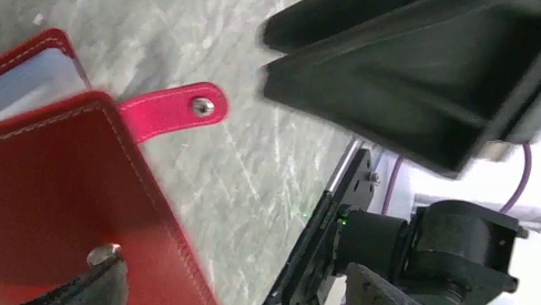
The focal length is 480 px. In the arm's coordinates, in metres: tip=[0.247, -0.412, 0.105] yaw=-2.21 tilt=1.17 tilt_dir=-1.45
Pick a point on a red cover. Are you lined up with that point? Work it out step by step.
Red cover: at (31, 190)
Where the gripper would land, going straight down: (53, 234)
Offset right in the picture ~ -0.038 m
Offset up in the picture ~ 0.026 m
Picture right, in the arm's axes = (cos(yaw), sin(yaw)) = (cos(-2.21), sin(-2.21)) = (-0.597, -0.803)
Picture up, in the arm's axes = (-sin(yaw), cos(yaw)) = (0.803, -0.597)
Move = offset right * picture right + offset up * picture up = -0.038 * (-0.597, -0.803) + 0.026 * (0.803, -0.597) = (0.044, 0.015) m
New position = tip + move = (0.247, -0.412) + (0.044, 0.015) = (0.291, -0.397) m
Length of the move = sqrt(0.044**2 + 0.015**2) = 0.046 m
Lined up (within 0.02 m)? 0.046 >= 0.02, so no
